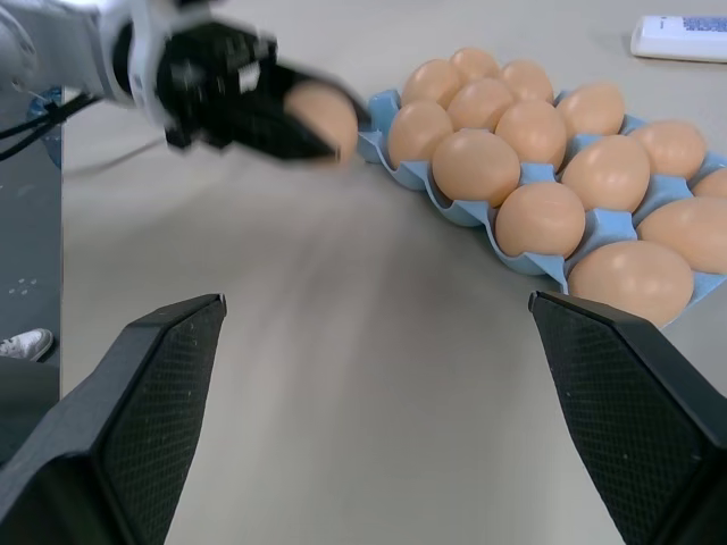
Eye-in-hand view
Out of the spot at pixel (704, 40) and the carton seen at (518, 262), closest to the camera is the carton seen at (518, 262).
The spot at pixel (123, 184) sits 12.8in from the camera.
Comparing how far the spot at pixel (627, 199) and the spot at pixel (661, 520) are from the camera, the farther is the spot at pixel (627, 199).
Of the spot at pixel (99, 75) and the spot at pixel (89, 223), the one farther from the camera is the spot at pixel (89, 223).
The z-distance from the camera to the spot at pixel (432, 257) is 9.8in.
